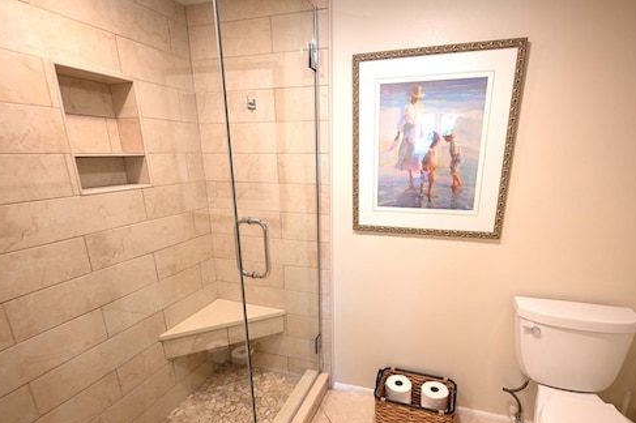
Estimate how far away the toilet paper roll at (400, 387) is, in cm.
172.1
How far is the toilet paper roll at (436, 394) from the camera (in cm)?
165.8
